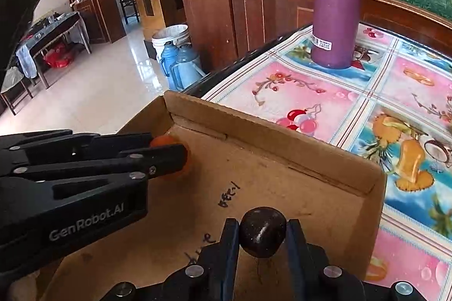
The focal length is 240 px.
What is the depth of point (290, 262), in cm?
9.3
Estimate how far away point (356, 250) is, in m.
0.132
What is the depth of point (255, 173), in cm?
18.8
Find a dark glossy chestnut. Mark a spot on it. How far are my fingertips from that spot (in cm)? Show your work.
Where the fingertips would meet: at (261, 229), depth ≈ 12.9 cm
Dark glossy chestnut: at (262, 231), depth ≈ 11.1 cm
Forward = object depth - fingertip depth = 11.1 - 12.9 = -1.8 cm
Right of the fingertips ≈ 0.0 cm
Down from the fingertips ≈ -0.4 cm
Straight-line distance = √(forward² + right² + down²) = √((-1.8)² + 0.0² + (-0.4)²) = 1.8 cm
